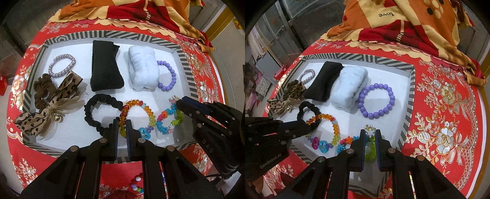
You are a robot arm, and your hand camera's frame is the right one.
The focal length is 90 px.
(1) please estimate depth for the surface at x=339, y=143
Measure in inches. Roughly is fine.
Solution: Roughly 6 in.
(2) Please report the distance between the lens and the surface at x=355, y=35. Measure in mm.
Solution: The depth is 262 mm.
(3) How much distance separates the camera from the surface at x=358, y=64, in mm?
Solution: That's 206 mm.
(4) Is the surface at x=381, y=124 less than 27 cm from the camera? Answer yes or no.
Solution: yes
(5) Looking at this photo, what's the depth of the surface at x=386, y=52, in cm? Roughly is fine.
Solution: Around 23 cm.
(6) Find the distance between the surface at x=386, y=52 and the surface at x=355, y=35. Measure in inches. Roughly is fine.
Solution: It comes to 6 in.
